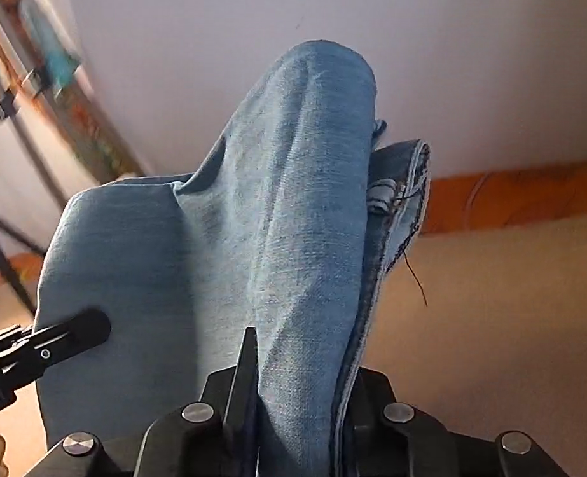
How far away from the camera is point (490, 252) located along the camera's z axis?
31.0 cm

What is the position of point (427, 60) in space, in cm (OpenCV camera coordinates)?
(12.5, -16.5, 32.9)

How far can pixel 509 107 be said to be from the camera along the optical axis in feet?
1.10

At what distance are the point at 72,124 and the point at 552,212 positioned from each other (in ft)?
1.52

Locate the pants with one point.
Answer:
(285, 208)

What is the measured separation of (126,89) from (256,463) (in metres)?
0.43

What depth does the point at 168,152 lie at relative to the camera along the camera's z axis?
1.473 ft

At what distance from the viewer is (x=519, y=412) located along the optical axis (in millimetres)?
208

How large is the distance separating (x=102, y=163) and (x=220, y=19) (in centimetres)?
20.1

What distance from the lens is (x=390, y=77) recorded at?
35.1cm

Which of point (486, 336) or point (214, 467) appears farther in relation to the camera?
point (486, 336)

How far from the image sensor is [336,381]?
3.35 inches

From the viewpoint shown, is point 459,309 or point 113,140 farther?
point 113,140

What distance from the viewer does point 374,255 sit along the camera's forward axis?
0.331 feet

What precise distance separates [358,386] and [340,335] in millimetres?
14

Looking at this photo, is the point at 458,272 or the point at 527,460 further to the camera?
the point at 458,272

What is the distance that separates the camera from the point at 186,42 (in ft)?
1.18

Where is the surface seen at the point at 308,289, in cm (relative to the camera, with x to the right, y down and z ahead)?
(0.3, 1.2, 9.2)
